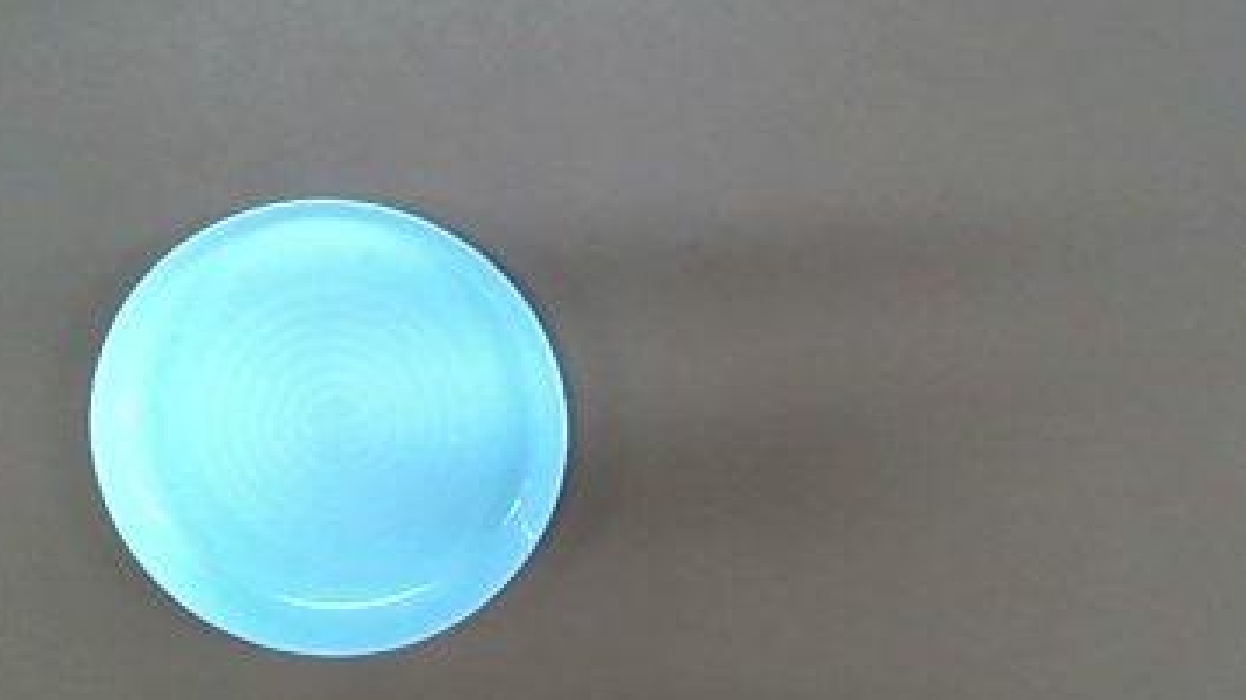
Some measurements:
[request] Is the light blue plate at (330, 428)'s width under 4 in?
[reply] No.
[request] Depth reading at the light blue plate at (330, 428)? Use a full sentence.
[reply] The light blue plate at (330, 428) lies at roughly 21.4 in from the camera.
